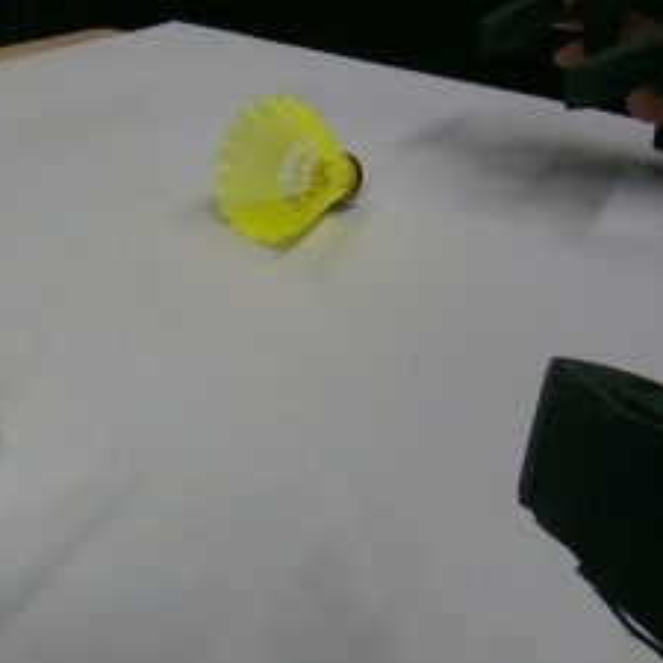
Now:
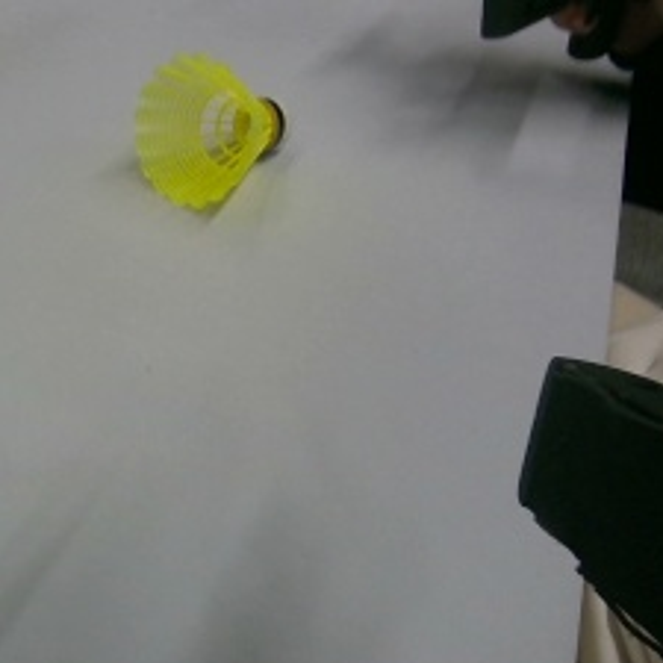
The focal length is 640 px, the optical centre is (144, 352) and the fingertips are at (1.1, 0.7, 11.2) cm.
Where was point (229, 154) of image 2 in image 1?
[305, 202]
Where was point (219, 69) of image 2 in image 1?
[303, 113]
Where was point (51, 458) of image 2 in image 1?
[108, 435]
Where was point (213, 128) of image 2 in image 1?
[291, 177]
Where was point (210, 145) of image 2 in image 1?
[287, 193]
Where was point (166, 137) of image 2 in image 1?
[245, 180]
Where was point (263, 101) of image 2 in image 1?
[343, 154]
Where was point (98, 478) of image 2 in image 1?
[154, 459]
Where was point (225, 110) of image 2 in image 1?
[304, 160]
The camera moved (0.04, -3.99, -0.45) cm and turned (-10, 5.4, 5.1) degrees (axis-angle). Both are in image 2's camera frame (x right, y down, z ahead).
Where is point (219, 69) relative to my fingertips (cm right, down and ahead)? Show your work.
In image 1: (303, 113)
Lens distortion: small
Without the rotation = (303, 113) rotated by (10, -5.4, -5.1) degrees = (223, -31)
Parallax in y = -31 − 69 = -100 px
Pixels from centre = -31 − 352 = -383 px
Depth = (focal length × move down − pixels from centre × move ahead) / parallax = (640 × (-3.99) − (-383) × (-0.45)) / (-100) = (-2553.6 − 172.35) / (-100) = -2725.95 / (-100) = 27.3 cm
Right of the camera = (x − centre x) × depth / focal length = (219 − 144) × 27.3 / 640 = 3.2 cm
Down from the camera = (y − centre y) × depth / focal length = (69 − 352) × 27.3 / 640 = -12.1 cm
From the fingertips = (right, down, depth) − fingertips = (3.2, -12.1, 27.3) − (1.1, 0.7, 11.2) = (2.1, -12.8, 16.1) cm
Between the fingers? no
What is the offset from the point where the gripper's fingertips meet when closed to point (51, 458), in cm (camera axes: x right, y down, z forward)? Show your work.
In image 1: (108, 435)
Lens distortion: small
Without the rotation = (108, 435) rotated by (10, -5.4, -5.1) degrees = (50, 329)
Parallax in y = 329 − 458 = -129 px
Pixels from centre = 329 − 352 = -23 px
Depth = (focal length × move down − pixels from centre × move ahead) / parallax = (640 × (-3.99) − (-23) × (-0.45)) / (-129) = (-2553.6 − 10.35) / (-129) = -2563.95 / (-129) = 19.9 cm
Right of the camera = (x − centre x) × depth / focal length = (51 − 144) × 19.9 / 640 = -2.9 cm
Down from the camera = (y − centre y) × depth / focal length = (458 − 352) × 19.9 / 640 = 3.3 cm
From the fingertips = (right, down, depth) − fingertips = (-2.9, 3.3, 19.9) − (1.1, 0.7, 11.2) = (-4.0, 2.6, 8.7) cm
Between the fingers? no
